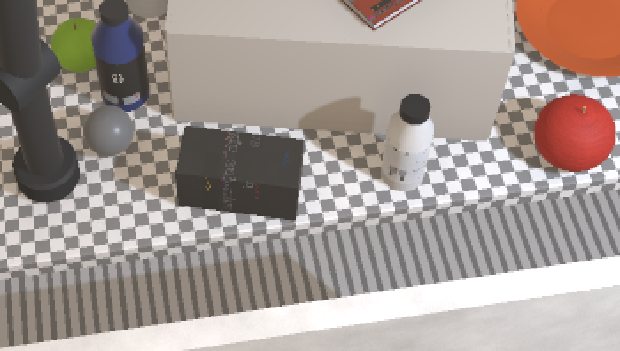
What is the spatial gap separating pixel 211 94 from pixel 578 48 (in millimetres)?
439

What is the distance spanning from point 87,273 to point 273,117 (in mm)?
718

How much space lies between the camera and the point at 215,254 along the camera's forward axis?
1.949m

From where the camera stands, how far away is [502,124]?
135.0cm

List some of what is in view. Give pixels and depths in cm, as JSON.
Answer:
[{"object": "box", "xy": [240, 172], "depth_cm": 122.0}, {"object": "plate", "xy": [594, 18], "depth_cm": 143.0}]

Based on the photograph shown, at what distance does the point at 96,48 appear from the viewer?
1.248 meters

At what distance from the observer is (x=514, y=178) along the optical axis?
1314 millimetres

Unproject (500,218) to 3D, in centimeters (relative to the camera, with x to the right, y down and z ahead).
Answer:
(31.3, 7.0, 201.0)

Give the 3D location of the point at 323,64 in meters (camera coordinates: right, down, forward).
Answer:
(0.014, -0.115, 1.230)

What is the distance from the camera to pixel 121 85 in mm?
1292

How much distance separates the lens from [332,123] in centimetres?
132.2

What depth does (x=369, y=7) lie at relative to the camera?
1209mm

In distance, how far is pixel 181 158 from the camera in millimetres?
1226
